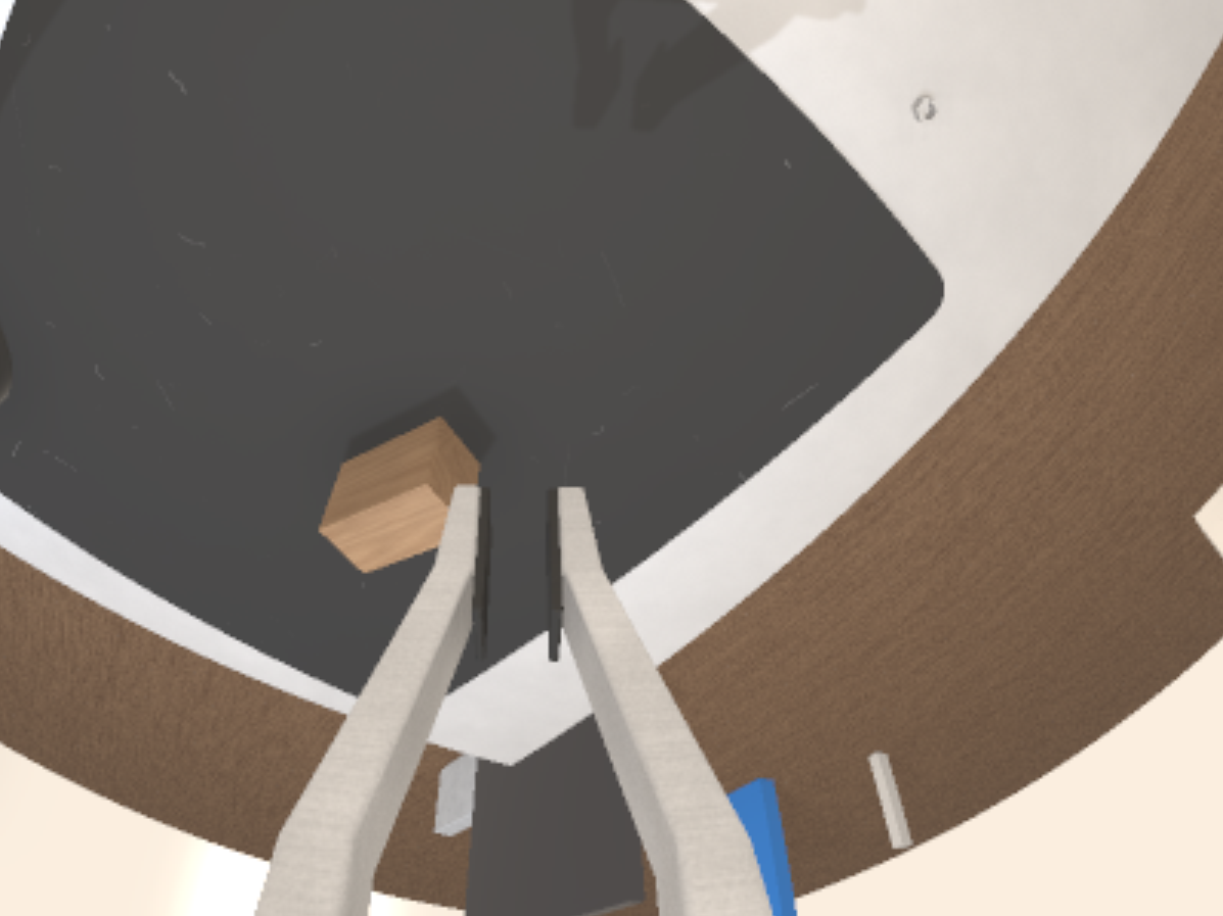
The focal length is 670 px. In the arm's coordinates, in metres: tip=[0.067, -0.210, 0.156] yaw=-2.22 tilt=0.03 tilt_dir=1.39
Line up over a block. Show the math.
Block: at (396, 497)
Where the gripper would land: (531, 260)
Error right in the image ~ -0.051 m
Error up in the image ~ -0.083 m
Image right, in the arm's axes = (cos(yaw), sin(yaw)) = (cos(-2.22), sin(-2.22)) = (-0.605, -0.797)
Image up, in the arm's axes = (-sin(yaw), cos(yaw)) = (0.797, -0.605)
Move = error right * image right + error up * image up = -0.051 * (-0.605, -0.797) + (-0.083) * (0.797, -0.605) = (-0.035, 0.091) m
New position = tip + move = (0.067, -0.210) + (-0.035, 0.091) = (0.032, -0.119) m
Length of the move = sqrt((-0.035)**2 + 0.091**2) = 0.097 m
Lined up before the move (within 0.02 m)? 0.097 >= 0.02, so no
